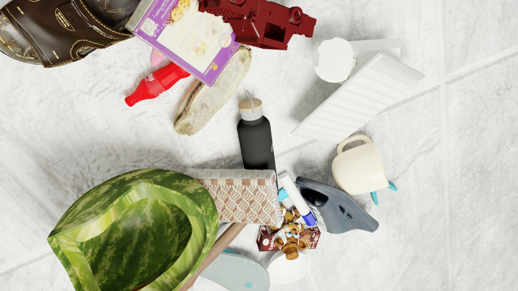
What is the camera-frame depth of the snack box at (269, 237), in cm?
86.5
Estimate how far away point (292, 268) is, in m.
0.884
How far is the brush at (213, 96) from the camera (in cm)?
62.3
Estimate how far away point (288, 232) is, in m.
0.770
